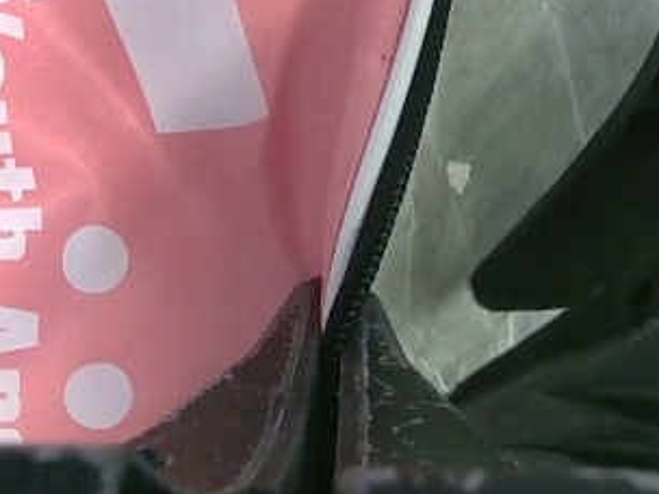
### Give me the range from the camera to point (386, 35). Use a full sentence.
The depth of point (386, 35) is 121 millimetres.

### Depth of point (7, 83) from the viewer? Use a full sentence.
From the viewpoint of this photo, point (7, 83) is 161 millimetres away.

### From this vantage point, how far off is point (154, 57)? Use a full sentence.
In camera coordinates, point (154, 57) has a depth of 160 millimetres.

